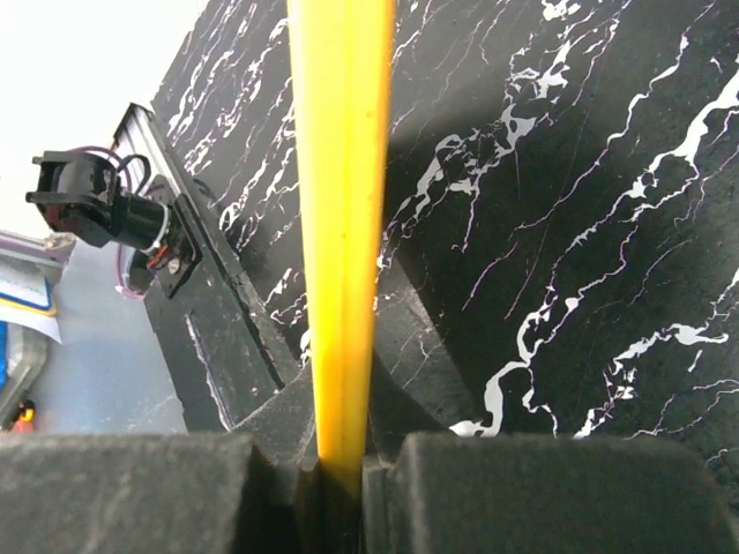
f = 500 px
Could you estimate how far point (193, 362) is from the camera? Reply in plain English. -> Point (193, 362) is at a depth of 19.9 in.
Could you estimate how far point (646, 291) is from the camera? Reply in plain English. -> Point (646, 291) is at a depth of 10.1 in.
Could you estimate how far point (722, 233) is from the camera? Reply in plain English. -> Point (722, 233) is at a depth of 9.5 in.
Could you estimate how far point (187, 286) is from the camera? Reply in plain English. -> Point (187, 286) is at a depth of 21.8 in.
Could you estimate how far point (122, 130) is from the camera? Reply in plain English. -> Point (122, 130) is at a depth of 32.3 in.
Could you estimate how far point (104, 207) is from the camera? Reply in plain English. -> Point (104, 207) is at a depth of 20.6 in.
